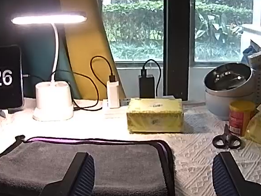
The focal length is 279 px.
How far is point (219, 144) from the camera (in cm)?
53.7
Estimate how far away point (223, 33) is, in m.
2.55
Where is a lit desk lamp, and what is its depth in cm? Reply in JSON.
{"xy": [53, 100], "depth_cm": 67.9}
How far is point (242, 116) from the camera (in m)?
0.55
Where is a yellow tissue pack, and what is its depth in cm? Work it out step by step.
Pixel: (155, 116)
Opposite edges: (126, 115), (183, 115)
Apparent size = 183 − 126 = 57 px
Real size ≈ 12.1 cm
Depth = focal length × real size ÷ apparent size = 279 × 12.1 ÷ 57 = 59.2 cm
